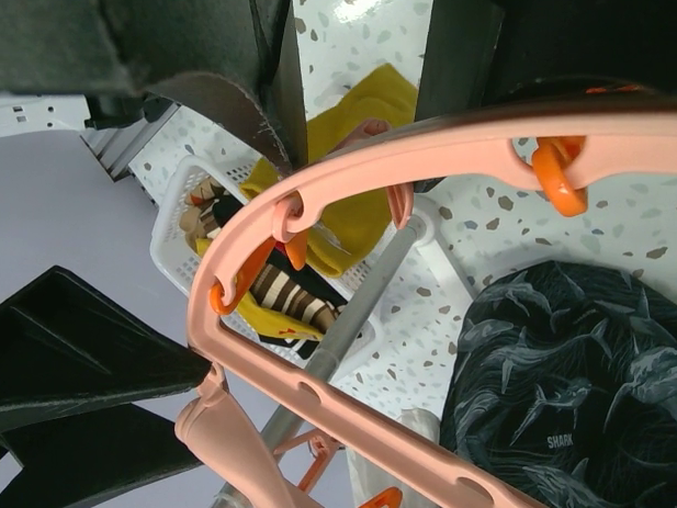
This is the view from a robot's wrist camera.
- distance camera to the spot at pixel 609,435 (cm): 34.1
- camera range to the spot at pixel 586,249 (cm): 45.5
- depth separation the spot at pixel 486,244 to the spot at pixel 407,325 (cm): 13.4
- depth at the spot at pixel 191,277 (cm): 71.5
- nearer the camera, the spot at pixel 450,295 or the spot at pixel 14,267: spot at pixel 450,295
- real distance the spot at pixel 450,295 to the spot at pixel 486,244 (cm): 8.6
